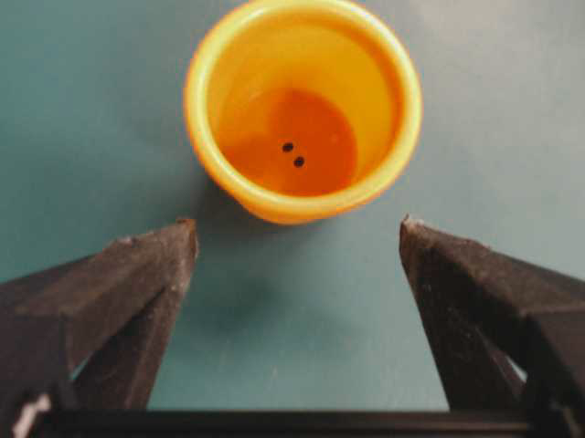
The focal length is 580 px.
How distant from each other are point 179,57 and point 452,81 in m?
0.10

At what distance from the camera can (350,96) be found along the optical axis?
18.0 cm

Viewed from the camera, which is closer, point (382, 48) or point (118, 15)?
point (382, 48)

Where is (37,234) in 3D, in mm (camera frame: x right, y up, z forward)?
(-81, -7, 193)

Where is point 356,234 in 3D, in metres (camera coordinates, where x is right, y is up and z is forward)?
(0.026, -0.006, 0.200)

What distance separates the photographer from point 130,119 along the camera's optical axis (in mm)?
201

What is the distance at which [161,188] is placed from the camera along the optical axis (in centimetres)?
19.8

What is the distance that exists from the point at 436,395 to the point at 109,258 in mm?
128

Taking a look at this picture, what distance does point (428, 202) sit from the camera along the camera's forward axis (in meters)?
0.20

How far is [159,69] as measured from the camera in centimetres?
20.4

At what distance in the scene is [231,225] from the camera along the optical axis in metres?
0.20

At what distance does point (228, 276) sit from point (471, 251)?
95 mm

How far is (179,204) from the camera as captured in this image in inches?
7.76

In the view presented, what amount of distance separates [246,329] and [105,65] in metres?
0.10

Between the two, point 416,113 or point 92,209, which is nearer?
point 416,113

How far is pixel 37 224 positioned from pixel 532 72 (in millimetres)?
183

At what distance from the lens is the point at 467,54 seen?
0.697ft

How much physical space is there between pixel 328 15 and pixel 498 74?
9.4cm

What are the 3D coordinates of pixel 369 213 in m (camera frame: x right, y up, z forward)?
(0.030, 0.000, 0.201)

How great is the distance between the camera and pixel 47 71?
0.662 ft
